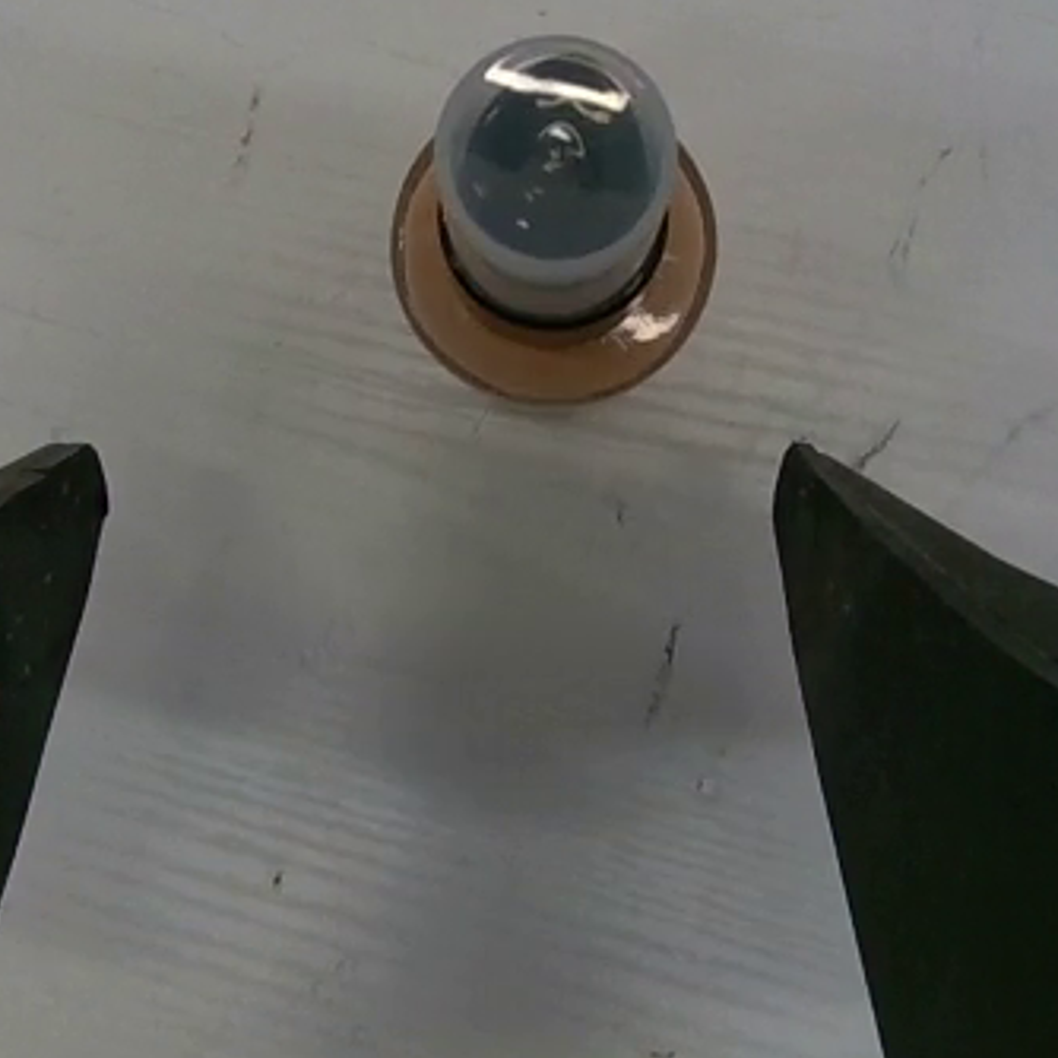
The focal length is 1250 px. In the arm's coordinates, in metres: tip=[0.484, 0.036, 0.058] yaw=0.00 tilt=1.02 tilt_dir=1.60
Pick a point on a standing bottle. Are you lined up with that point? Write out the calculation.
Standing bottle: pixel (555, 232)
Going straight down, the gripper lands at: (456, 488)
Error right in the image ≈ 0.014 m
Error up in the image ≈ 0.020 m
Image right, in the arm's axes = (cos(yaw), sin(yaw)) = (cos(0.00), sin(0.00)) = (1.000, 0.000)
Image up, in the arm's axes = (-sin(yaw), cos(yaw)) = (0.000, 1.000)
Move = error right × image right + error up × image up = 0.014 × (1.000, 0.000) + 0.020 × (0.000, 1.000) = (0.014, 0.020) m
Goal = tip + move = (0.484, 0.036) + (0.014, 0.020) = (0.498, 0.056) m
Length of the move = √(0.014² + 0.020²) = 0.024 m
Lined up (within 0.02 m)? 0.024 ≥ 0.02, so no
